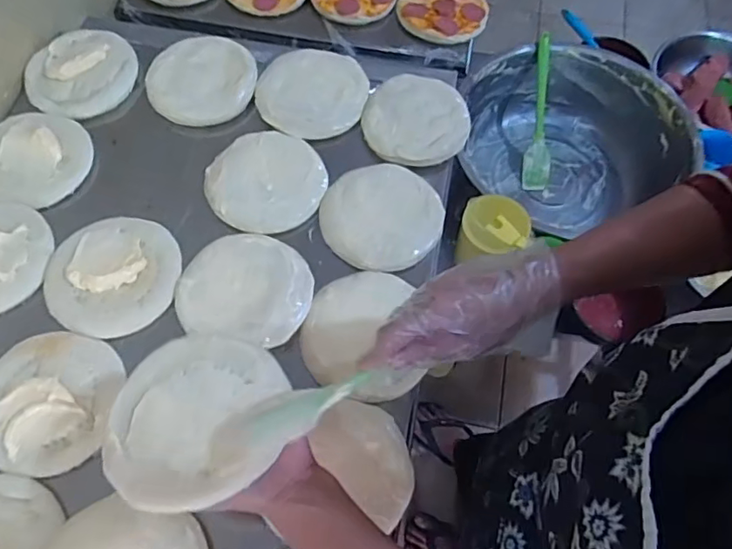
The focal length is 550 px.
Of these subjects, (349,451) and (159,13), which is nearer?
(349,451)

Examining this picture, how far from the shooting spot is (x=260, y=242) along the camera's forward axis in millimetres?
659

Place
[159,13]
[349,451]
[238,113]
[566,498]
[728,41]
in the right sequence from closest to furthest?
1. [566,498]
2. [349,451]
3. [238,113]
4. [159,13]
5. [728,41]

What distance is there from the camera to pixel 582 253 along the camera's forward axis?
0.431 m

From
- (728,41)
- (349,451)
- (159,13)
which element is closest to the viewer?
(349,451)

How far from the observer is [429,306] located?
0.416 metres

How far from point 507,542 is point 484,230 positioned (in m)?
0.419

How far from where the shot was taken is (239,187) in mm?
671

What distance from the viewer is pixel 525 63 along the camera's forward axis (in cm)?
98.7

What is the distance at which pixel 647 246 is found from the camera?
424 millimetres

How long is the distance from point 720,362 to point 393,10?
851 millimetres

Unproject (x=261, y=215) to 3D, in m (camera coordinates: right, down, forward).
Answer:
(-0.127, -0.071, 0.674)

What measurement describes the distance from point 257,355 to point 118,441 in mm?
126

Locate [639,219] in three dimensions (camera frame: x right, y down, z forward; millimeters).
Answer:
(217, -44, 440)

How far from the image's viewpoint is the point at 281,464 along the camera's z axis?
1.419 feet

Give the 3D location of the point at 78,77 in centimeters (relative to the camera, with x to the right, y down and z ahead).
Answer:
(-39.6, -27.1, 76.4)

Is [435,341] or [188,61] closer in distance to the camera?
[435,341]

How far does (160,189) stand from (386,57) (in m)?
0.442

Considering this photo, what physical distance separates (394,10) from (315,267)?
53.2cm

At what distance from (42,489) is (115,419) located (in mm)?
175

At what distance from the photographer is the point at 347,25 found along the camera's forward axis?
0.944 metres

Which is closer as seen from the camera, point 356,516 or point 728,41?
point 356,516

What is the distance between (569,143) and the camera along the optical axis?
105.5 centimetres
